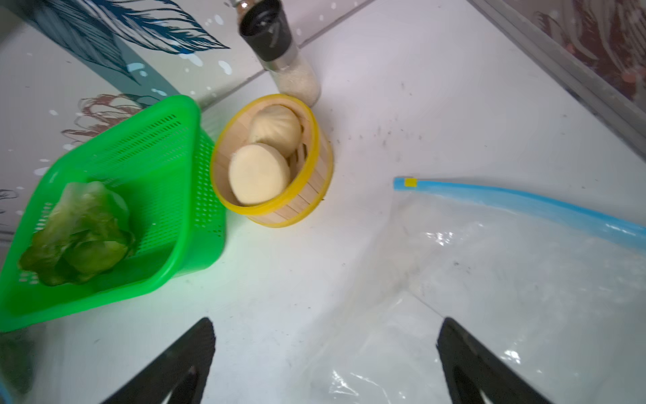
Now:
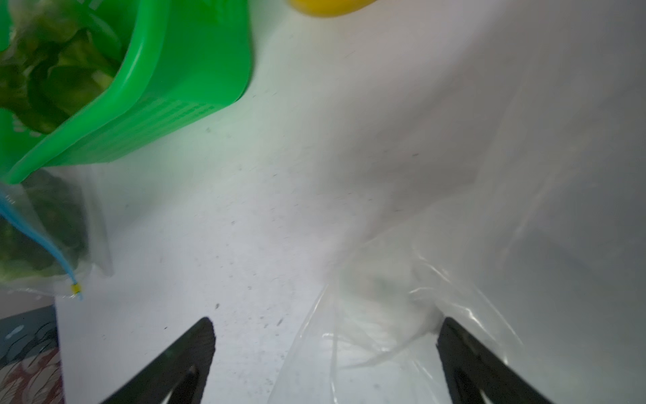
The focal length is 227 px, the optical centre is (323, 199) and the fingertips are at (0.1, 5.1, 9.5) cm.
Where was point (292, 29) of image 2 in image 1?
[249, 229]
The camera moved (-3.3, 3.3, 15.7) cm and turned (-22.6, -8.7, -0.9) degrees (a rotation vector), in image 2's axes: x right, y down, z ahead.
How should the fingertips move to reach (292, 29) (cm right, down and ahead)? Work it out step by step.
Match in image 1: (249, 229)
Lens distortion: small, but non-square pixels can throw off triangulation
Depth by eye ≈ 18.6 cm
Right of the camera ≈ -2.6 cm
Down from the camera ≈ -13.0 cm
From the fingertips = (right, down, depth) − fingertips = (-2.6, -13.0, 18.6) − (0.1, 5.1, 9.5) = (-2.7, -18.1, 9.1) cm
If I closed now, would that point be between the fingertips? no
